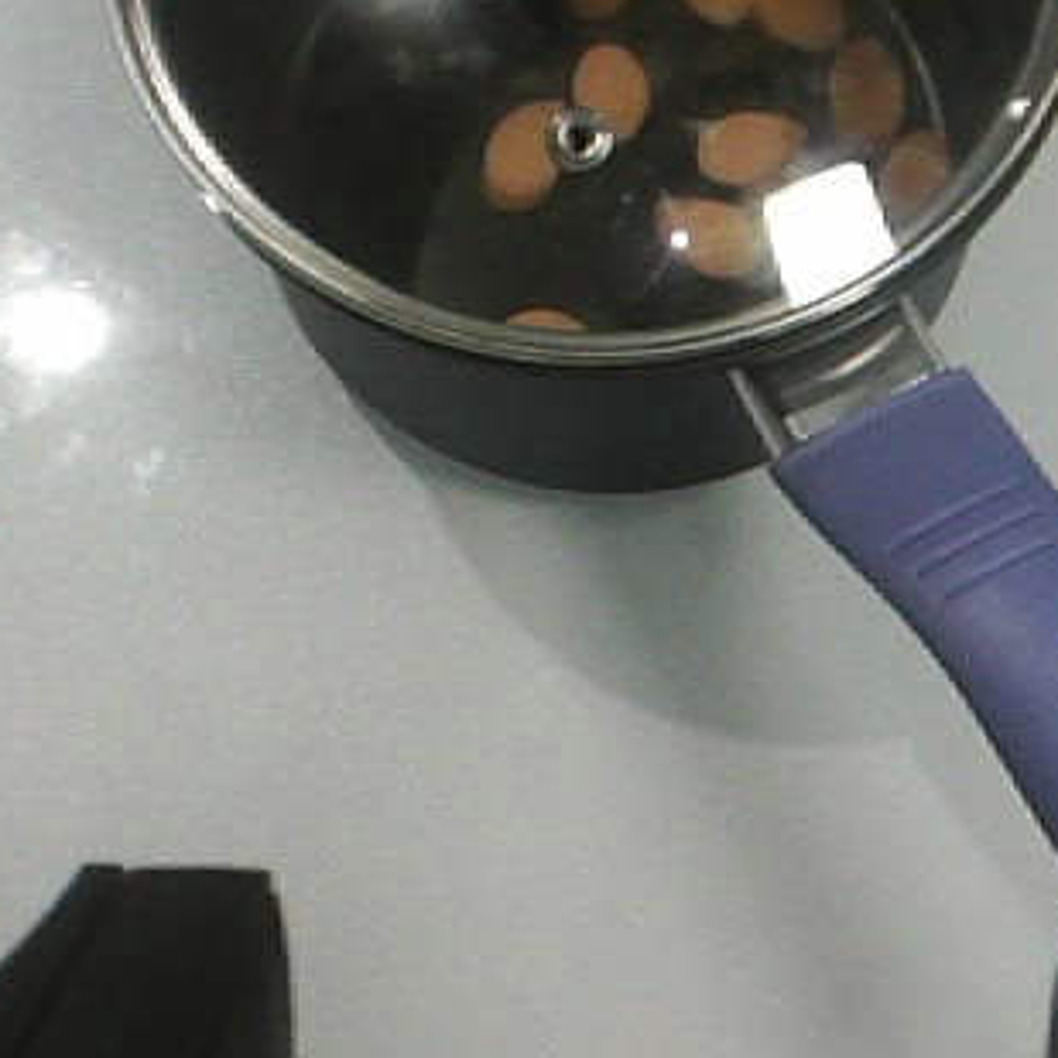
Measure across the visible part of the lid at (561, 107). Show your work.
Real size: about 14.9 cm
Endpoints: (159, 107), (1049, 107)
Apparent size = 1049 - 159 = 890 px
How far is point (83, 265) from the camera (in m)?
0.37
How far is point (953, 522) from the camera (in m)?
0.27
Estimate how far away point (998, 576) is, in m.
0.26
